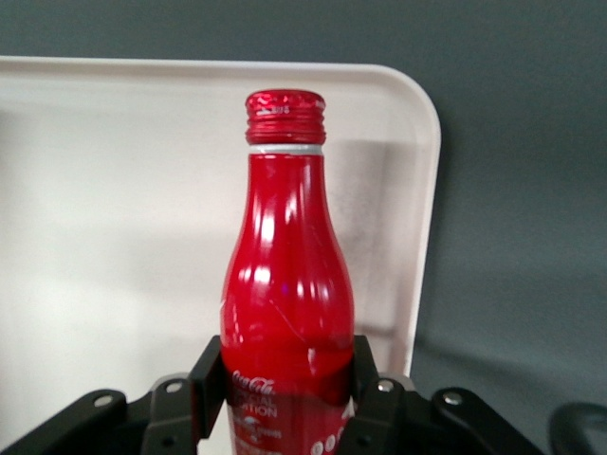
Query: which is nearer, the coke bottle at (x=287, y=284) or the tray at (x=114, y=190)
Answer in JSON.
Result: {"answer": "coke bottle"}
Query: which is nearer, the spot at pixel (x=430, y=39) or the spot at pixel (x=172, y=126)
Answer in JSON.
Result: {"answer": "spot at pixel (x=430, y=39)"}
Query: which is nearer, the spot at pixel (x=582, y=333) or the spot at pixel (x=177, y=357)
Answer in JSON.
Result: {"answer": "spot at pixel (x=582, y=333)"}
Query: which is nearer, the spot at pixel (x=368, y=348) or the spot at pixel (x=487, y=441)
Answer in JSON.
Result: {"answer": "spot at pixel (x=487, y=441)"}
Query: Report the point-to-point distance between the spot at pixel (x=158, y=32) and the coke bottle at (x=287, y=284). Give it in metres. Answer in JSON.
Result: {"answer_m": 0.182}
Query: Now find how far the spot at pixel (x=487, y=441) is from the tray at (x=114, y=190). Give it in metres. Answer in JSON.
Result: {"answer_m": 0.220}
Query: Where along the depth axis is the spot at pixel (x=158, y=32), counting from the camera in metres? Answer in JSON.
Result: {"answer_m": 0.210}
